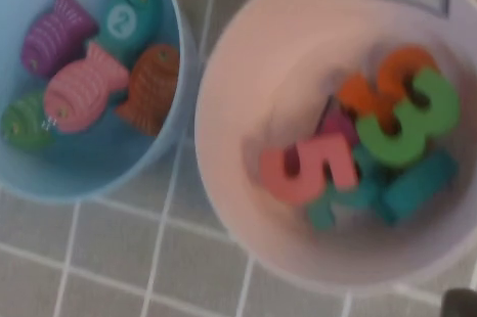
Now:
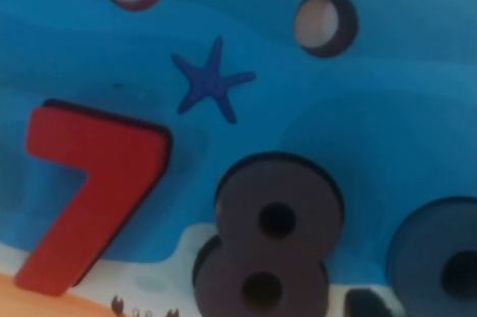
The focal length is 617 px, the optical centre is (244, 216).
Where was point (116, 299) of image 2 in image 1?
out of view
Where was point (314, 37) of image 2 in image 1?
out of view
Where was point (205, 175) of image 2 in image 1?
out of view
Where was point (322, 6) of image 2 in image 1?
out of view
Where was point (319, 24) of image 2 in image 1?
out of view
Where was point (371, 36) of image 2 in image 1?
out of view
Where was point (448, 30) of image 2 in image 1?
out of view
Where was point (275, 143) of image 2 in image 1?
out of view
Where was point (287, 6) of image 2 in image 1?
out of view
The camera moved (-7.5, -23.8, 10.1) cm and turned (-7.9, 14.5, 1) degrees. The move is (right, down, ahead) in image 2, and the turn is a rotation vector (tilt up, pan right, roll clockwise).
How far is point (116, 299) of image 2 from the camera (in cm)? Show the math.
Same point in image 1: out of view, so can't triangulate
Depth: about 13.6 cm
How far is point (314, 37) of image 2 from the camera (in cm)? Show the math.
Same point in image 1: out of view, so can't triangulate
Depth: about 12.5 cm
